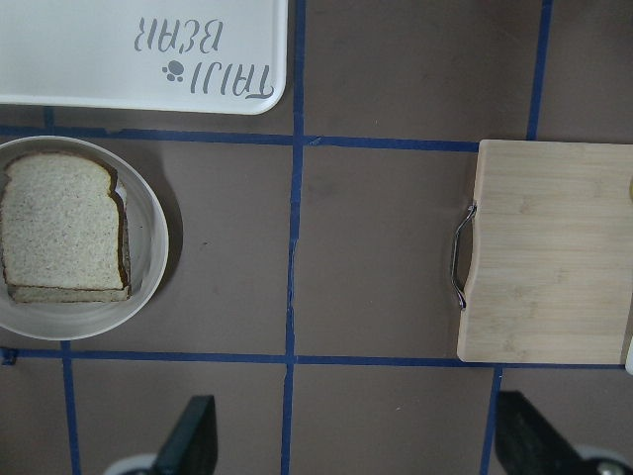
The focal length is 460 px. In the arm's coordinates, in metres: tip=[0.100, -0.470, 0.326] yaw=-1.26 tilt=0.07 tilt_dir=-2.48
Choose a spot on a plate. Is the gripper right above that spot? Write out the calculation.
Plate: at (38, 321)
Where the gripper would land: (323, 244)
Offset right in the image ≈ -0.304 m
Offset up in the image ≈ -0.074 m
Image right, in the arm's axes = (cos(yaw), sin(yaw)) = (cos(-1.26), sin(-1.26)) = (0.306, -0.952)
Image up, in the arm's axes = (-sin(yaw), cos(yaw)) = (0.952, 0.306)
Move = offset right * image right + offset up * image up = -0.304 * (0.306, -0.952) + (-0.074) * (0.952, 0.306) = (-0.163, 0.267) m
New position = tip + move = (0.100, -0.470) + (-0.163, 0.267) = (-0.063, -0.203) m
Length of the move = sqrt((-0.163)^2 + 0.267^2) = 0.313 m
Lined up (within 0.02 m)? 0.313 >= 0.02, so no
